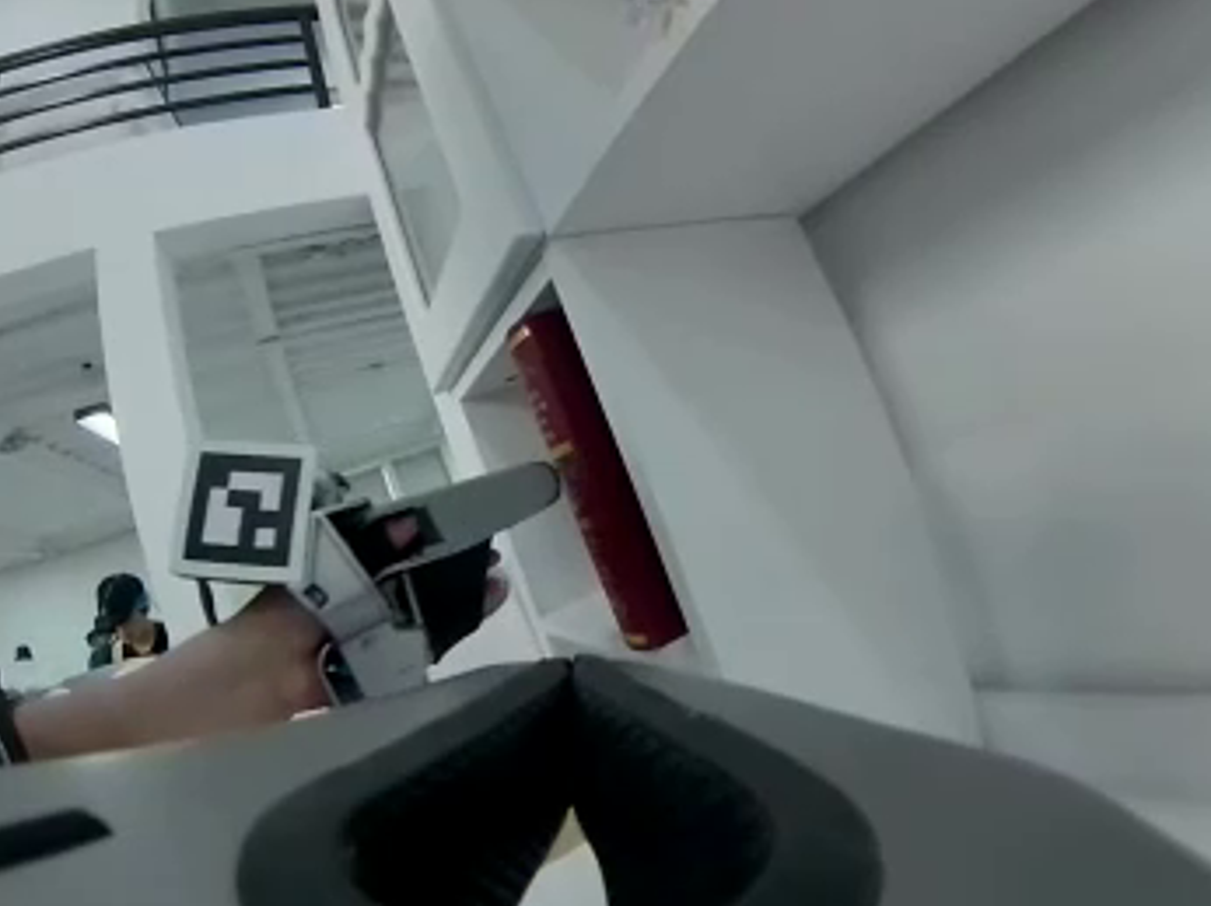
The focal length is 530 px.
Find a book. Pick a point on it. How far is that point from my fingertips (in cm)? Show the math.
Where the fingertips would meet: at (542, 658), depth ≈ 10.7 cm
Book: at (607, 484), depth ≈ 31.7 cm
Forward = object depth - fingertip depth = 31.7 - 10.7 = 21.0 cm
Right of the fingertips ≈ 2.6 cm
Down from the fingertips ≈ -0.8 cm
Straight-line distance = √(forward² + right² + down²) = √(21.0² + 2.6² + (-0.8)²) = 21.2 cm
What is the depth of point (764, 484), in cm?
30.0
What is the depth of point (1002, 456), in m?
0.310
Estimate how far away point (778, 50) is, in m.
0.186
